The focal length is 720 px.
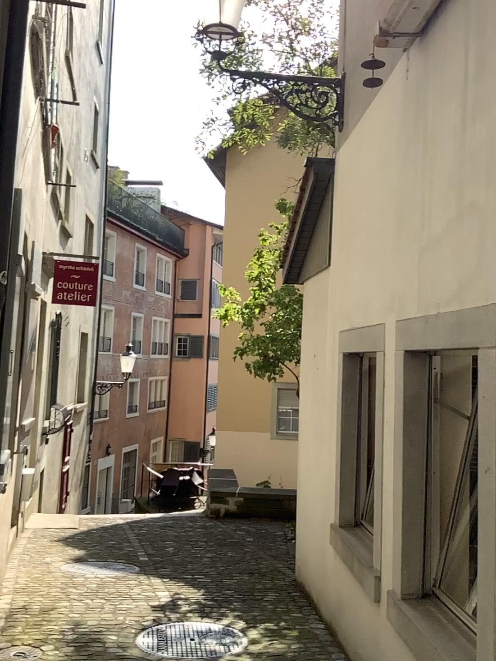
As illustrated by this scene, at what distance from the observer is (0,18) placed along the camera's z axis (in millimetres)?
3505

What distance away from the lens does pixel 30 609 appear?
507cm

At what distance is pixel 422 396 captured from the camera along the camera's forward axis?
11.9 ft

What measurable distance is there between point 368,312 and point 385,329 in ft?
1.25

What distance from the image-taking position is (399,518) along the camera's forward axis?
3591 millimetres

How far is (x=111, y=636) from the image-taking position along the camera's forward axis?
4.64 m

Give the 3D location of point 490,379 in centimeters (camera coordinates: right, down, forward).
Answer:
(83, 17, 244)

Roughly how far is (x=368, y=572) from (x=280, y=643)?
95 cm

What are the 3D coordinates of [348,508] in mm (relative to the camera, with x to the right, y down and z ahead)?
(695, 1228, 5014)

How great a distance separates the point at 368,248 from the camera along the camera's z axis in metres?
4.28

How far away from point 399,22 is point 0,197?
212 centimetres

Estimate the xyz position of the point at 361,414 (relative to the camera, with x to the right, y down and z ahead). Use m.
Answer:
(0.77, 0.56, 4.89)

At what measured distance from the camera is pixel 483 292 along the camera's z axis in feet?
8.27

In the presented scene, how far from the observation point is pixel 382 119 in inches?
162

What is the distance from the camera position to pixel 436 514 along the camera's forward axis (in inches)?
140
